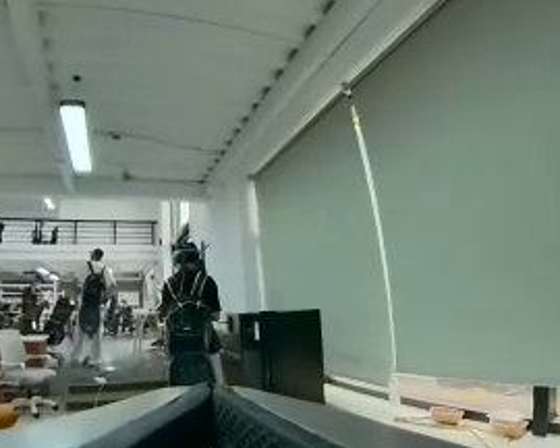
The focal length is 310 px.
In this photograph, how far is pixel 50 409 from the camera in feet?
7.77

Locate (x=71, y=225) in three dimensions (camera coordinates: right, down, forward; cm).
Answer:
(-310.9, -0.9, 408.1)

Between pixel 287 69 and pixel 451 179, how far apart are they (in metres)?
1.51

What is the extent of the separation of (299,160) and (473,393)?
2132 mm

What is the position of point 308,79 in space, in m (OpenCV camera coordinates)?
(0.233, -1.083, 2.304)

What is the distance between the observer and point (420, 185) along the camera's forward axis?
1.72 metres

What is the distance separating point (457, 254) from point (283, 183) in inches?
71.87

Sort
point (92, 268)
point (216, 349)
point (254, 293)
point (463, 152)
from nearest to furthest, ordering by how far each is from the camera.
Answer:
1. point (463, 152)
2. point (216, 349)
3. point (254, 293)
4. point (92, 268)

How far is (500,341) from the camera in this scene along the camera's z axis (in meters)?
1.27

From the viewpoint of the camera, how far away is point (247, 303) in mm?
3253

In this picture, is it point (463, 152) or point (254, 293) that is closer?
point (463, 152)

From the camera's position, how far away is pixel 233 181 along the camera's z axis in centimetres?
370.4

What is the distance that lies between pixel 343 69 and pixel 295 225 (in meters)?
1.34

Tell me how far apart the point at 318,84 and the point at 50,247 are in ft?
13.86

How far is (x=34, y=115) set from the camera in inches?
87.29

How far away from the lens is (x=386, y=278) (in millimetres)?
1906

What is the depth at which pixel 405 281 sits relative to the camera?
1779mm

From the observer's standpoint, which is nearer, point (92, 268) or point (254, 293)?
point (254, 293)

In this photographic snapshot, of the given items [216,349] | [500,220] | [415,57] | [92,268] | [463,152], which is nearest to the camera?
[500,220]

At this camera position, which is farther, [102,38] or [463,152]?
[102,38]

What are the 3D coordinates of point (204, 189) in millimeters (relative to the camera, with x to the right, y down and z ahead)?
(-1075, -500, 4416)

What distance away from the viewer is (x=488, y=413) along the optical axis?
1.29 m

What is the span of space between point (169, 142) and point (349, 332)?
2577mm
